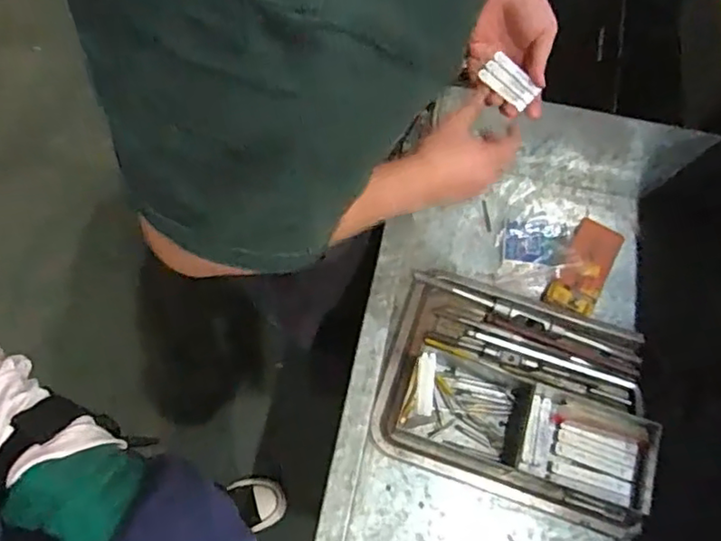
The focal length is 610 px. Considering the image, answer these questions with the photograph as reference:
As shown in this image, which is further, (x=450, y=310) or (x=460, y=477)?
(x=450, y=310)

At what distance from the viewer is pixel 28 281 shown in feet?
4.596

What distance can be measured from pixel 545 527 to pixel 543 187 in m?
0.471

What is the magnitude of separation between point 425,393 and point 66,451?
0.501 meters

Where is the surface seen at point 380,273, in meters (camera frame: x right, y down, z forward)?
(0.021, 0.004, 0.661)

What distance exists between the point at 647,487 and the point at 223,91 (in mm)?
692

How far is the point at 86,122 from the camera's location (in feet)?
4.696

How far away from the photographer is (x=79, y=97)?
1.472m

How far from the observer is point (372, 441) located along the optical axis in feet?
2.411

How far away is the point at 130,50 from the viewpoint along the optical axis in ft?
0.809

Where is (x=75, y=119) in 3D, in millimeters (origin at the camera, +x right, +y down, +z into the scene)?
(-684, -360, 1449)

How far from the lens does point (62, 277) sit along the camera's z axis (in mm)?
1402

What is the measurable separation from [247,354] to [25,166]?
70.6 centimetres

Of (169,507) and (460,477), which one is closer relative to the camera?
(169,507)

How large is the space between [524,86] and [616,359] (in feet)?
1.241

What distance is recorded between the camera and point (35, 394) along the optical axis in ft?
1.074

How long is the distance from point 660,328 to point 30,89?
1.535 m

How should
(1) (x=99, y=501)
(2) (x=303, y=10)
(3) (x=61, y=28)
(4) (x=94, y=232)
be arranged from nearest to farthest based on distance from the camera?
(2) (x=303, y=10)
(1) (x=99, y=501)
(4) (x=94, y=232)
(3) (x=61, y=28)

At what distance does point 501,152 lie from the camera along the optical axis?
0.596m

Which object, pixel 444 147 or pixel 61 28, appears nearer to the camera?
pixel 444 147

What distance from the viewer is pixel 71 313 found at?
136.1cm

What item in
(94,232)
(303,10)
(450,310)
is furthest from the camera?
(94,232)

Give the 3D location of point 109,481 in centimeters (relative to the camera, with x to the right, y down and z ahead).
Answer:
(-13.1, 11.0, 31.2)
